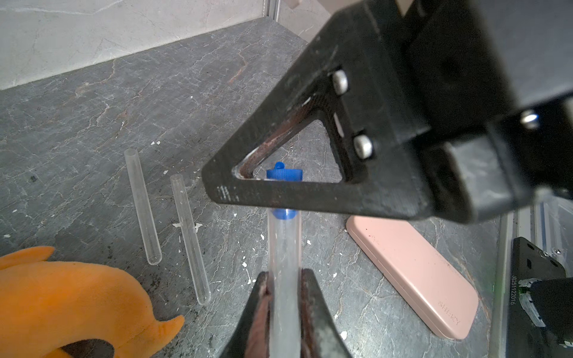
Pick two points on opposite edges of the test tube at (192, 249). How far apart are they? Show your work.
True size: about 15.9 cm
Opposite edges: (174, 174), (205, 304)
Size in pixels = sqrt((205 - 174)^2 + (304 - 174)^2) = 134 px
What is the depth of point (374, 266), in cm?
26.6
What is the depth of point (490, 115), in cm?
4.4
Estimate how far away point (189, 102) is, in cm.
35.4
